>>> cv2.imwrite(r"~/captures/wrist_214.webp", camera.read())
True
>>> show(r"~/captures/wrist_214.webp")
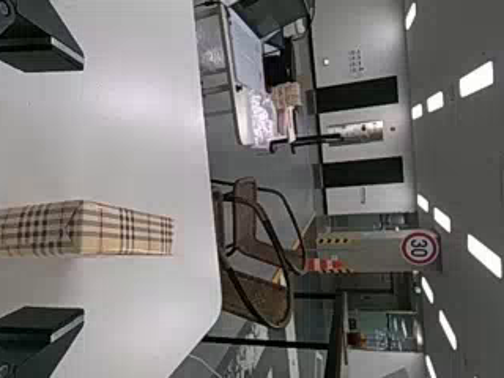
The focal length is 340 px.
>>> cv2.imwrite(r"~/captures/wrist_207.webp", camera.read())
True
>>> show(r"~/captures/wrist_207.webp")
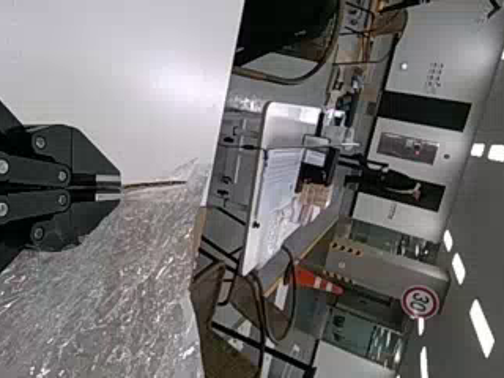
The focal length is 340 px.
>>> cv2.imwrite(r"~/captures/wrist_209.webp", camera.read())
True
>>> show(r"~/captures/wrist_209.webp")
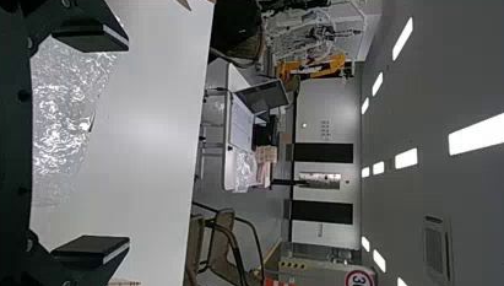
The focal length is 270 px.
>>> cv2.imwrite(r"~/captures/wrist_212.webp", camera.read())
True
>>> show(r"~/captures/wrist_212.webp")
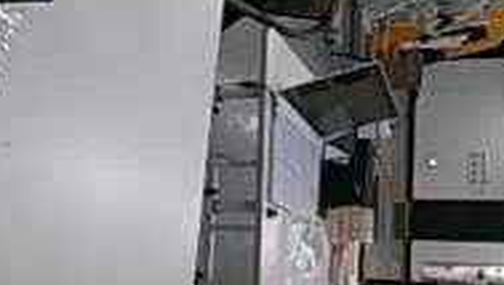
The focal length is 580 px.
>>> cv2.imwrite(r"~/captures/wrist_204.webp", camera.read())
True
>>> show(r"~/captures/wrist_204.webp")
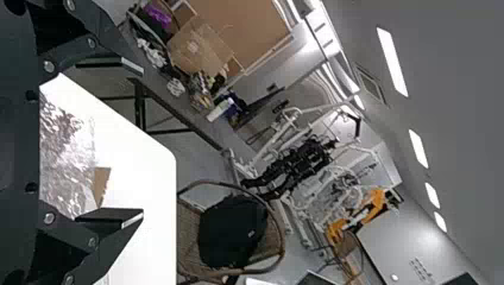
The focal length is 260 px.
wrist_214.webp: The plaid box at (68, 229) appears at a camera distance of nineteen centimetres.
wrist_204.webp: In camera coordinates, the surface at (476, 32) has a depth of two hundred twelve centimetres.
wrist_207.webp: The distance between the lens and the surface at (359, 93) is five hundred thirty-two centimetres.
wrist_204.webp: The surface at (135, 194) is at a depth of sixty-three centimetres.
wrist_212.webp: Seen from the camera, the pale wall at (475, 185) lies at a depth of nine hundred twenty-six centimetres.
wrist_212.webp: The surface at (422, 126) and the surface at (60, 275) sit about nine hundred seventy-two centimetres from each other.
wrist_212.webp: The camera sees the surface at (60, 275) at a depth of forty-seven centimetres.
